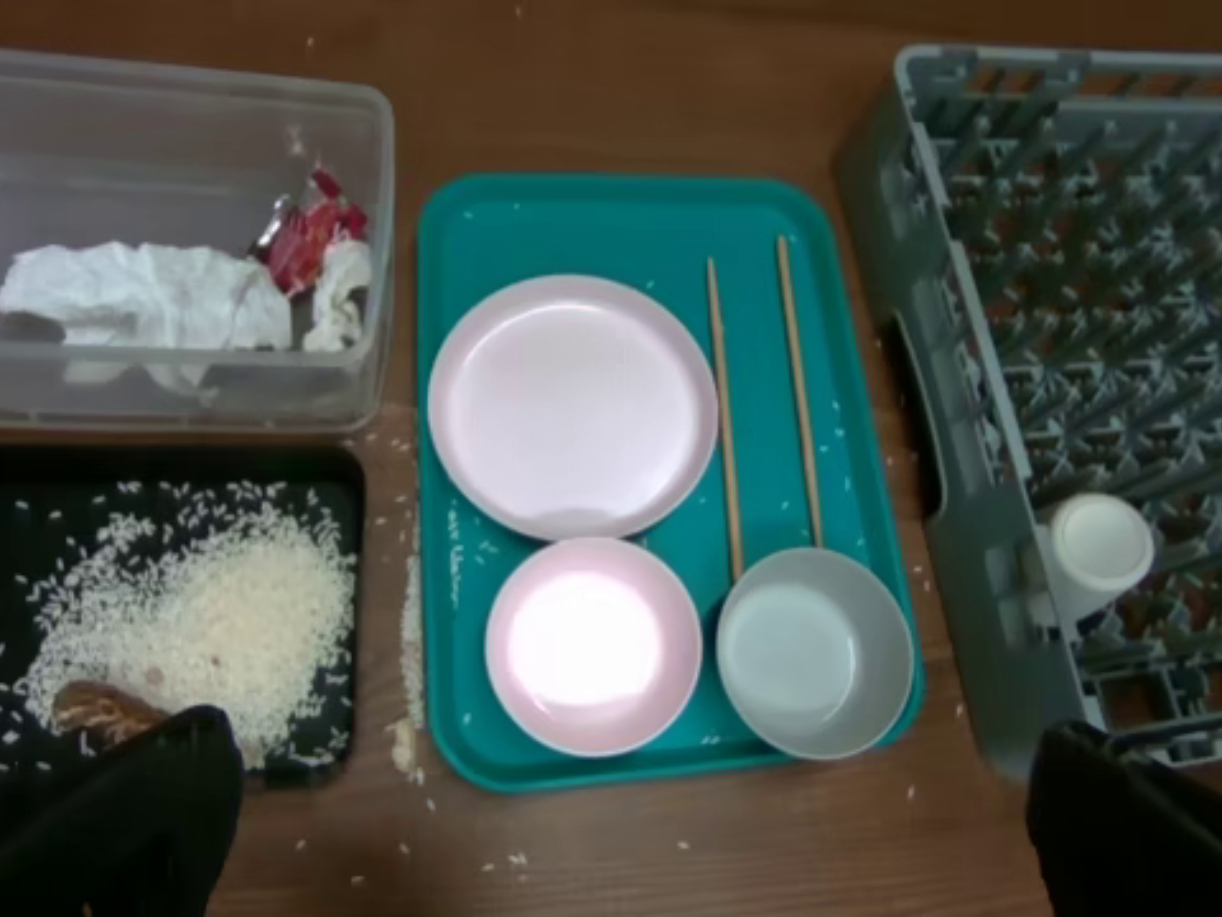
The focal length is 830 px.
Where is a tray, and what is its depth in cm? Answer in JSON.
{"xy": [515, 227], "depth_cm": 59.3}
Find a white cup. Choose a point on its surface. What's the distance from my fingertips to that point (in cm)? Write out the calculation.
Where the fingertips would meet: at (631, 754), depth ≈ 9.5 cm
White cup: at (1098, 548), depth ≈ 46.0 cm
Ahead = object depth - fingertip depth = 46.0 - 9.5 = 36.5 cm
Right of the fingertips ≈ 25.8 cm
Down from the fingertips ≈ 1.5 cm
Straight-line distance = sqrt(ahead^2 + right^2 + down^2) = sqrt(36.5^2 + 25.8^2 + 1.5^2) = 44.7 cm
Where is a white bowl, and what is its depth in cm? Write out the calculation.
Pixel: (815, 645)
Edge pixels: (741, 580), (889, 727)
Span in the image = sqrt((889 - 741)^2 + (727 - 580)^2) = 209 px
Actual span ≈ 11.9 cm
Distance from the camera = focal length * actual span / span in the image = 830 * 11.9 / 209 = 47.3 cm
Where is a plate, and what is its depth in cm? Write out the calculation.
Pixel: (571, 385)
Edge pixels: (428, 407), (716, 407)
Span in the image = 716 - 428 = 288 px
Actual span ≈ 18.6 cm
Distance from the camera = focal length * actual span / span in the image = 830 * 18.6 / 288 = 53.6 cm
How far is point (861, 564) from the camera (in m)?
0.552
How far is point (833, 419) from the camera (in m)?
0.584
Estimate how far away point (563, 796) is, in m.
0.473
